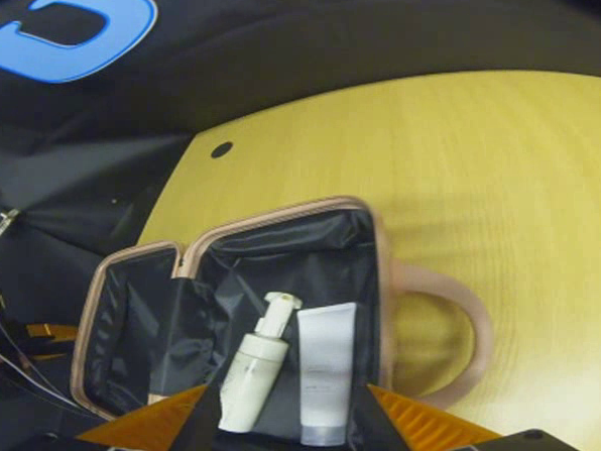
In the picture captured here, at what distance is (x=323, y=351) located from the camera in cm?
25.4

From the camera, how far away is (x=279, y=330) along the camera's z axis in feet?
0.90

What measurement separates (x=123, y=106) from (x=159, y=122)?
0.10m

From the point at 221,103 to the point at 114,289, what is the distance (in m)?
0.46

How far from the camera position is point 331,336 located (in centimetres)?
26.0

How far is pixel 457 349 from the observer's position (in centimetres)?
22.6

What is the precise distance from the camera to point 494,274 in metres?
0.24

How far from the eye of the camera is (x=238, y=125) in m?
0.60

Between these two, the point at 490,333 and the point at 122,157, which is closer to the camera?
the point at 490,333

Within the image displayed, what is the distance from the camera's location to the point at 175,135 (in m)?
0.63

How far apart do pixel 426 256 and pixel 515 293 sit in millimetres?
107

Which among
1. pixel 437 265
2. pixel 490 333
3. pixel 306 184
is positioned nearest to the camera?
pixel 490 333

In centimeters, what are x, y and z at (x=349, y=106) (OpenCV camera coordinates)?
(8.4, -23.2, 46.6)

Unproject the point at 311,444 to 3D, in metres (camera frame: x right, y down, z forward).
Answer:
(0.014, 0.215, 0.203)

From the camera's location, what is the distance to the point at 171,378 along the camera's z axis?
253 millimetres

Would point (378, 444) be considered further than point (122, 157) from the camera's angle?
No

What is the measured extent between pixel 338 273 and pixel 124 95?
0.56m
